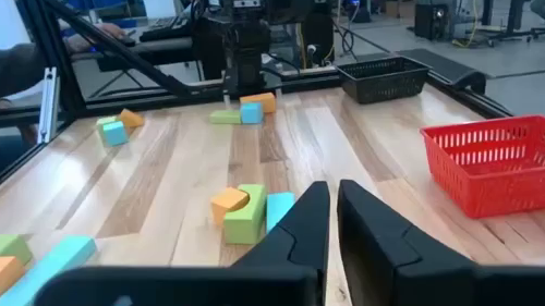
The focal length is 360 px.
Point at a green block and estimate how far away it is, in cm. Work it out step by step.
Position in the image: (243, 221)
Edge pixels: (227, 213), (264, 213)
Size in the image = 264 - 227 = 37 px
Physical size ≈ 3.7 cm
Depth = focal length × physical size / size in the image = 360 × 3.7 / 37 = 36.0 cm
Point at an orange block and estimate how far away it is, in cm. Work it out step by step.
Position in the image: (231, 199)
Edge pixels: (214, 214), (241, 191)
Size in the image = √((241 - 214)² + (214 - 191)²) = 35 px
Physical size ≈ 3.4 cm
Depth = focal length × physical size / size in the image = 360 × 3.4 / 35 = 35.0 cm
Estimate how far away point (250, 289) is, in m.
0.04
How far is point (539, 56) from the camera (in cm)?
338.7
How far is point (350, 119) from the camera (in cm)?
55.6
